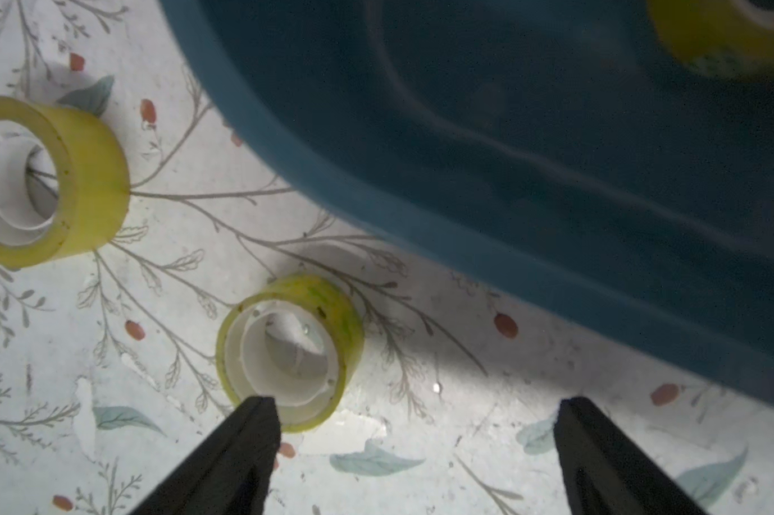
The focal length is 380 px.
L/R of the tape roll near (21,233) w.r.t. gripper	Left
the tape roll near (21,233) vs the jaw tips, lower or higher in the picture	Higher
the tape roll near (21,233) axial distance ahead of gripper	0.041 meters
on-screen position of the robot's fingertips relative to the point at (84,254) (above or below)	Below
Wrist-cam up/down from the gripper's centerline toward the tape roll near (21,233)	Up
